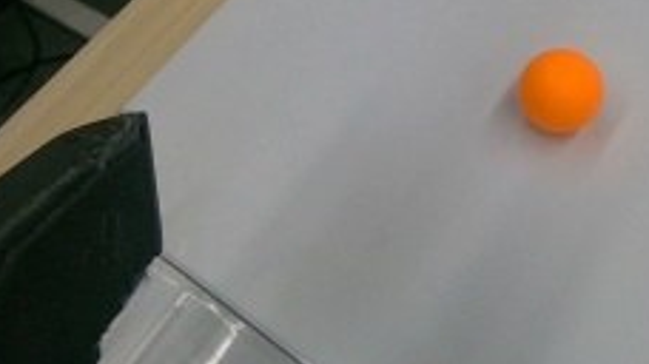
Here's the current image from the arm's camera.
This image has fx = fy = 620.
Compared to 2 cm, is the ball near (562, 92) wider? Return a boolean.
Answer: True
